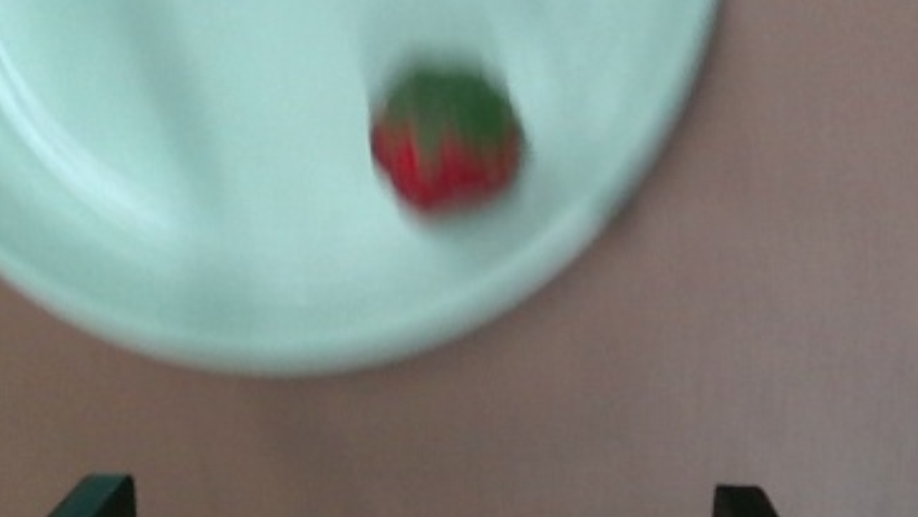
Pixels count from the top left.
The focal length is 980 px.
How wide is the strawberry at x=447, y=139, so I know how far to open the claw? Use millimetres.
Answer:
Around 30 mm.
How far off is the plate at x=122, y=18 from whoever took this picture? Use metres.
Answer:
Around 0.226 m.
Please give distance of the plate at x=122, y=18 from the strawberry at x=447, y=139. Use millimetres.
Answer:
Around 86 mm.
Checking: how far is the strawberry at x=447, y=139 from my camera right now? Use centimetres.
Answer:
Around 19.9 cm.
